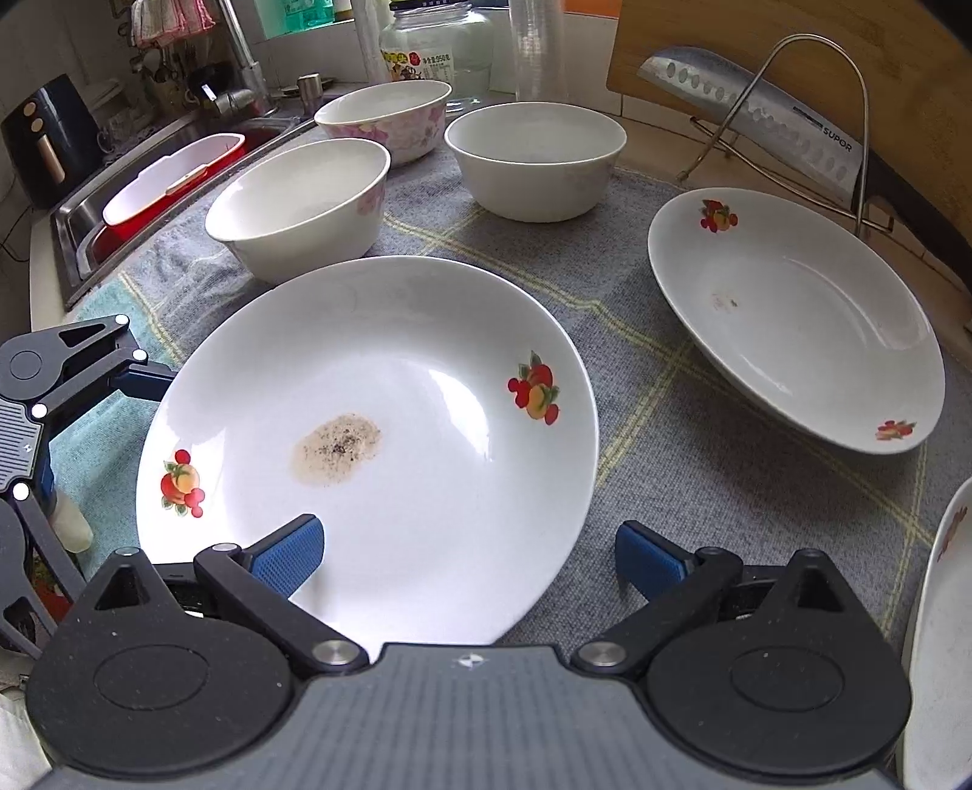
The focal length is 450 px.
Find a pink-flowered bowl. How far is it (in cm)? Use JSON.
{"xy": [385, 124], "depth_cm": 26.4}
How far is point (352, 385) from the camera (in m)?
0.192
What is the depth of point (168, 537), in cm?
14.0
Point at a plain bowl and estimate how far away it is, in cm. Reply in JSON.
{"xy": [538, 155], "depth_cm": 27.2}
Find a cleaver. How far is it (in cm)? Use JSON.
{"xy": [759, 115], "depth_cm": 20.4}
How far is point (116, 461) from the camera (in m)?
0.190
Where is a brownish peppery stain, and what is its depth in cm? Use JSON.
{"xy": [338, 448], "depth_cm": 17.6}
